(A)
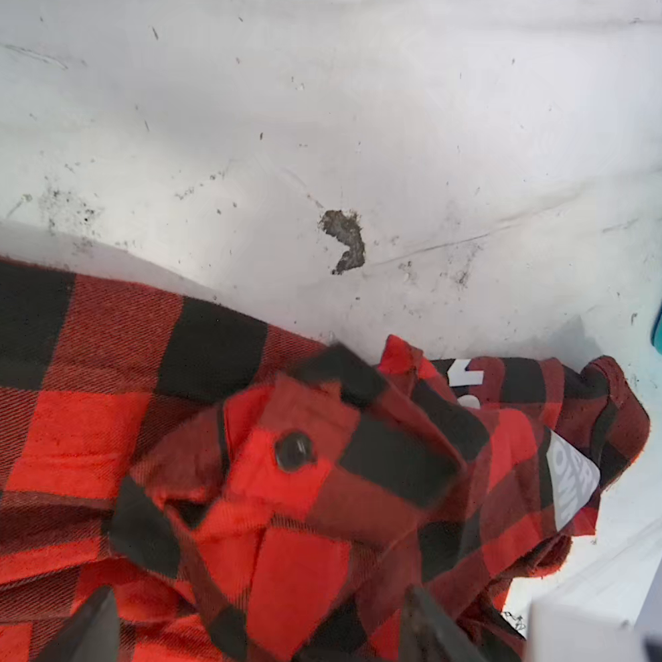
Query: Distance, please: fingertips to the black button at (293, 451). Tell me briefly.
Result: It's 2.4 in.
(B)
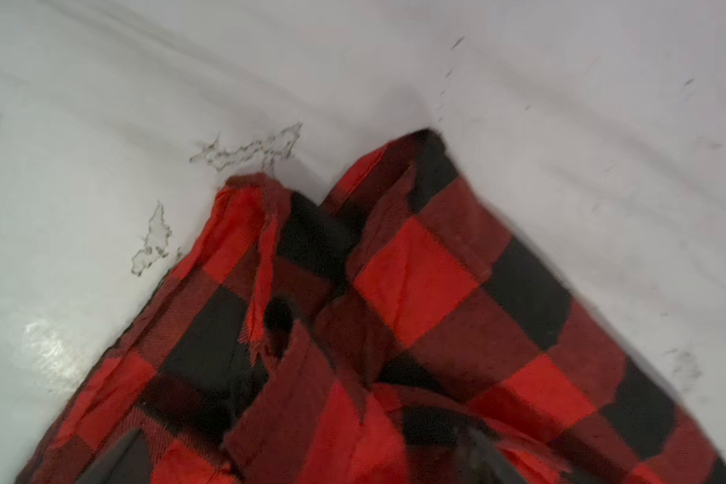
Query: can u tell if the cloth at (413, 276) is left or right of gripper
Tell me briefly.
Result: right
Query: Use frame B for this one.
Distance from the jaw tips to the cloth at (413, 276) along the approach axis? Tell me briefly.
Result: That'd be 3.0 in.
